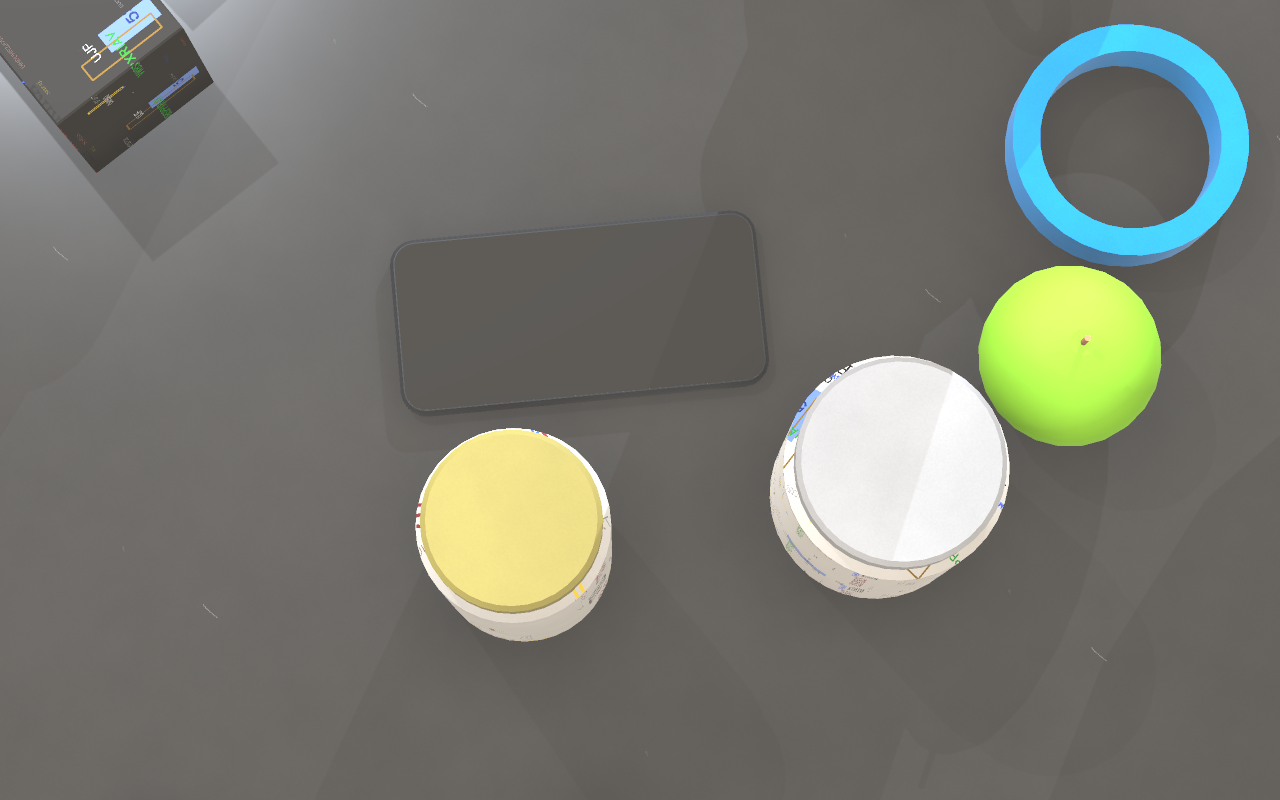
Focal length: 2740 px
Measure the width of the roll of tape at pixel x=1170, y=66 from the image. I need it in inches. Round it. 4 inches.
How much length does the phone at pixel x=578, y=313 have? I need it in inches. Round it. 6 inches.
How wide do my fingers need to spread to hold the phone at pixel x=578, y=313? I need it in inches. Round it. 3 inches.
